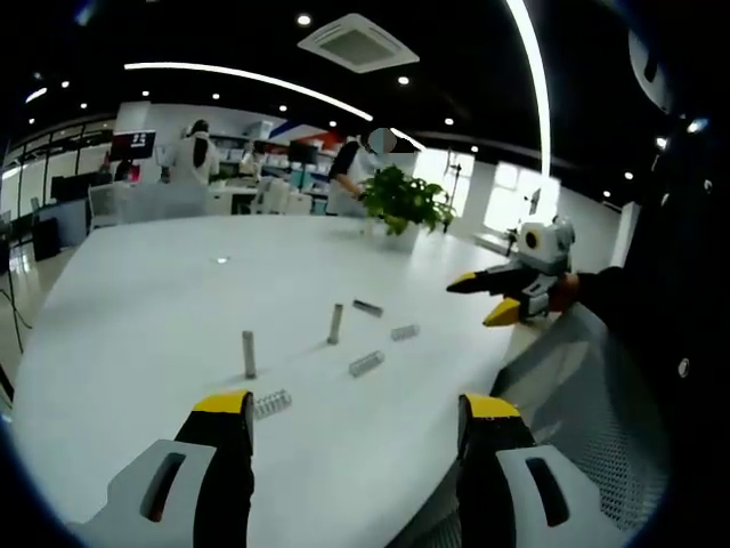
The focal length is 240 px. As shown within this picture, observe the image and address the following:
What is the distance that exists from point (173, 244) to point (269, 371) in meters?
0.56

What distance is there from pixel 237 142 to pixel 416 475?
213.82 inches

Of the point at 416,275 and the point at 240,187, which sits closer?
the point at 416,275

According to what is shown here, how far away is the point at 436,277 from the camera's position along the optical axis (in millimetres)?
730

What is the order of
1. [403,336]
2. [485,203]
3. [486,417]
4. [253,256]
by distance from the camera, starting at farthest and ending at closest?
1. [485,203]
2. [253,256]
3. [403,336]
4. [486,417]

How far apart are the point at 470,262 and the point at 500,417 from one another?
3.837 ft

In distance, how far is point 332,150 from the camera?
16.937ft

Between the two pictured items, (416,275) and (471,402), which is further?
(416,275)

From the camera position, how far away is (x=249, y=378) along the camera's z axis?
0.23 m

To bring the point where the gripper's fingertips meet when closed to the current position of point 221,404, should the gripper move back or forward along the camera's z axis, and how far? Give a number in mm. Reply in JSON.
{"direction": "back", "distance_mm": 35}

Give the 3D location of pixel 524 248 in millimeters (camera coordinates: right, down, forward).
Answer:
(228, -48, 283)

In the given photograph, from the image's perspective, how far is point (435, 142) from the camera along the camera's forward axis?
487.5 cm

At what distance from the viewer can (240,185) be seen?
9.792 feet

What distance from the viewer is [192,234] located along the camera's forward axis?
2.166 ft

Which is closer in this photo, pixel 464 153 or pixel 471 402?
pixel 471 402

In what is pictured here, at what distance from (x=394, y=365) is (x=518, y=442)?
25.3 cm

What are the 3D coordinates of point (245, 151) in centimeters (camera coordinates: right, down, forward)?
(-237.3, -266.9, 399.8)

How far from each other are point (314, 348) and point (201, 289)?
0.817ft

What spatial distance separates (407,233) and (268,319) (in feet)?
2.36

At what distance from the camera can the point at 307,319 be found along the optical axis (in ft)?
1.22

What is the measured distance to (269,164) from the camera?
4400 mm

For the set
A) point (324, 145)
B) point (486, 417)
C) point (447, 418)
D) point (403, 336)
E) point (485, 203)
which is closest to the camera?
point (486, 417)

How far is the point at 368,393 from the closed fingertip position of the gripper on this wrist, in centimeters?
15.4

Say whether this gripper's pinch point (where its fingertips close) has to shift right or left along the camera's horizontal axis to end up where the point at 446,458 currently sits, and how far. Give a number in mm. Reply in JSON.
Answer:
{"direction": "right", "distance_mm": 79}

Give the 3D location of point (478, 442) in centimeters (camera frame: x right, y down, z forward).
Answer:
(4.2, 5.8, 6.6)

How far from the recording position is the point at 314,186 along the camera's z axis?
4880 mm

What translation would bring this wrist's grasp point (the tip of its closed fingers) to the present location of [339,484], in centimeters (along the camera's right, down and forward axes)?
(-2.2, 10.5, 2.8)
